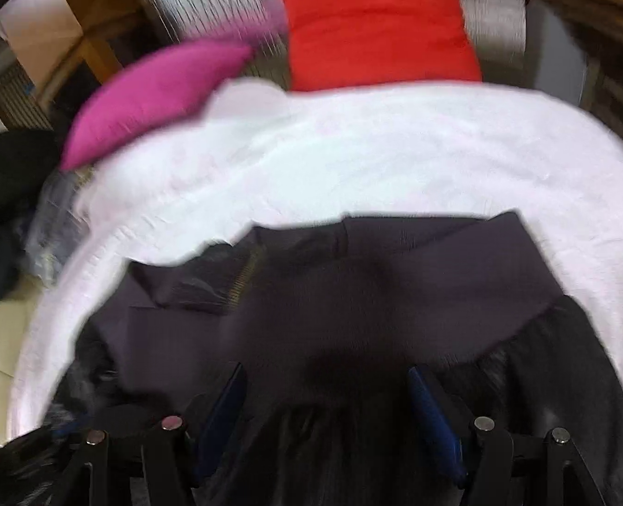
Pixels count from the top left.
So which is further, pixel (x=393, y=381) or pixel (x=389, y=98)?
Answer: Pixel (x=389, y=98).
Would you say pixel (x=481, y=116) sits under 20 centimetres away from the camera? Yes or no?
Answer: No.
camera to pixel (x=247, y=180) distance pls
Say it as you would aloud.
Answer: Thirty-five centimetres.
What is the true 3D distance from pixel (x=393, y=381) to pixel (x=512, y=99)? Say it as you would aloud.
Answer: Forty-nine centimetres.
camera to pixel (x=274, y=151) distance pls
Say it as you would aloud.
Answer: Thirty-eight centimetres.
